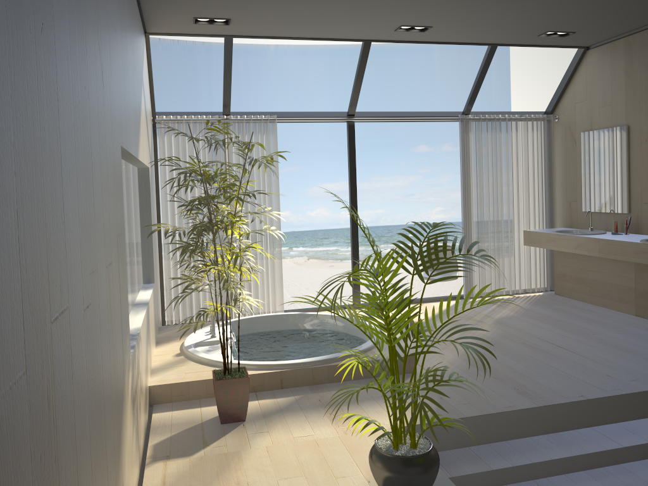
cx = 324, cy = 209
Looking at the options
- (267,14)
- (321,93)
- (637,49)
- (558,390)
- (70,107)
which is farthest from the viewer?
(321,93)

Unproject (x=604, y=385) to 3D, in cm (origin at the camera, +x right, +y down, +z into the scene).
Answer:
(180, 113, 361)

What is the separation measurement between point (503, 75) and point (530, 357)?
534 inches

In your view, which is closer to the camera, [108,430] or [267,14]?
[108,430]

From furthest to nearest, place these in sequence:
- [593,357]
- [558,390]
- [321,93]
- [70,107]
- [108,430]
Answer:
[321,93], [593,357], [558,390], [108,430], [70,107]

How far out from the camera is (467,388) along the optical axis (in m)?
3.65

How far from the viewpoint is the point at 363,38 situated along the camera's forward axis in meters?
5.38

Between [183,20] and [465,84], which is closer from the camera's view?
[183,20]

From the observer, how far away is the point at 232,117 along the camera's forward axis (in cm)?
571

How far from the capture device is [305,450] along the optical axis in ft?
9.38

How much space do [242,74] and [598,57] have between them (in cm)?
1156

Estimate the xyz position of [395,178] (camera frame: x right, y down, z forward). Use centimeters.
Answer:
(213, -91, 1662)

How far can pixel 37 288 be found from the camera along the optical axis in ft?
3.31

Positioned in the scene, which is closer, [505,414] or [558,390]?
[505,414]

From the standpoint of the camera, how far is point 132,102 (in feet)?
10.7

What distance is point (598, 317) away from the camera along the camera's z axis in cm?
537

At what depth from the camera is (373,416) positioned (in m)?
3.25

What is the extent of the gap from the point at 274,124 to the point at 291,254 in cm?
1088

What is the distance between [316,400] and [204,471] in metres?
1.00

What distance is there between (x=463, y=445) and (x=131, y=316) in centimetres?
202

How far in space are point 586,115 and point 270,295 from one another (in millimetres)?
3926

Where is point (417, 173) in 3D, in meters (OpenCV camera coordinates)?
(2.79, -1.06, 16.61)

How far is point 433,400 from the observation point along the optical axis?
2046 mm
